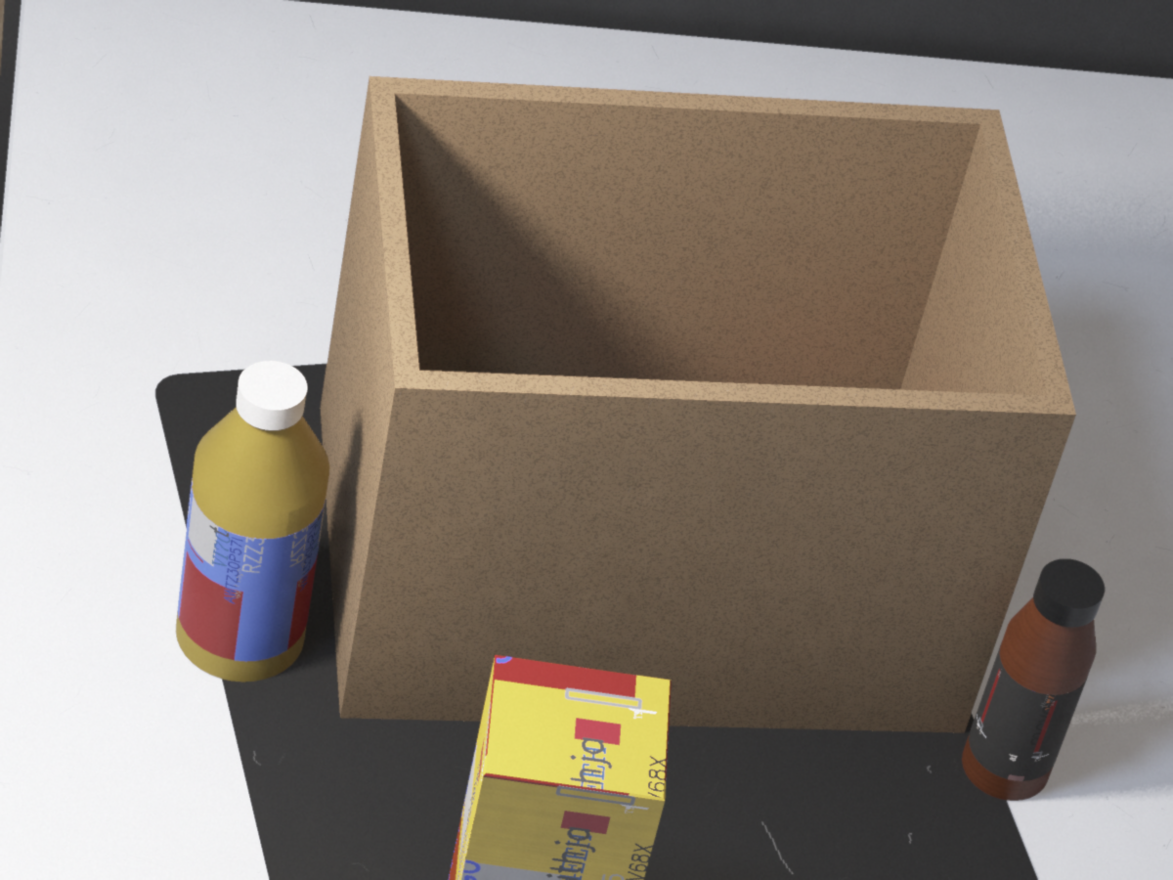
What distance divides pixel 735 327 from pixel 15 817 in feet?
1.425

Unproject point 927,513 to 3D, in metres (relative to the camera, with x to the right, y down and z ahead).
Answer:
(0.152, 0.033, 1.701)

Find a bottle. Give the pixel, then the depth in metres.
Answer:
[1035, 683], 1.735 metres

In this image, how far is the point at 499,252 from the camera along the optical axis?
5.974 ft

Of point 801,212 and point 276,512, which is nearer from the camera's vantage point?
point 276,512

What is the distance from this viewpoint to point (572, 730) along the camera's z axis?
1.543 m

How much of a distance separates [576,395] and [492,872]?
0.684 feet

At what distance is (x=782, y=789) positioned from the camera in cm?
177.7

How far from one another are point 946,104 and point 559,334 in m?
0.378

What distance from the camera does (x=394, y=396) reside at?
1.614 m

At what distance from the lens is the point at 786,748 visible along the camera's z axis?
5.889ft

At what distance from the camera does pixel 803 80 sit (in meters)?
2.138

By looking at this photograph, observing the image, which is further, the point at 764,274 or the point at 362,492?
the point at 764,274

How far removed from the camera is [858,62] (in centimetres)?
215.7

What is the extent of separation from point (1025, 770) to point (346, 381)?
367 mm

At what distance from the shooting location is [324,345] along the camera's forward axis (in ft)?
6.348

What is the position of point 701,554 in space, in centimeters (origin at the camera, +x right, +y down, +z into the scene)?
(5.2, 5.2, 170.7)
